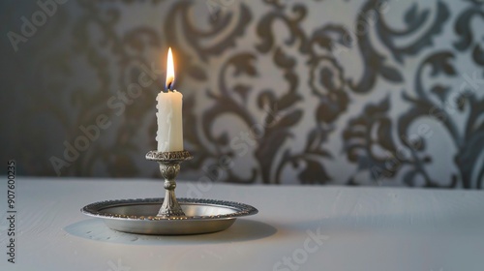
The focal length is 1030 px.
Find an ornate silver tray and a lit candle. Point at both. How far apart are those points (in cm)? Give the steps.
Ornate silver tray: pixel (168, 225), depth ≈ 85.7 cm
Lit candle: pixel (169, 113), depth ≈ 90.1 cm
Gap across the image ≈ 9.4 cm
Depth gap = 90.1 - 85.7 = 4.4 cm
Total distance = sqrt(gap across the image^2 + depth gap^2) = sqrt(9.4^2 + 4.4^2) = 10.4 cm
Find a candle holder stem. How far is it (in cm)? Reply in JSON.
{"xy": [169, 180], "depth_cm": 92.1}
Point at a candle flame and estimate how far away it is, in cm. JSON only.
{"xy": [169, 71], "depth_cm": 94.1}
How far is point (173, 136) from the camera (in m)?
0.90
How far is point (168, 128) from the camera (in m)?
0.90
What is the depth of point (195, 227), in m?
0.87
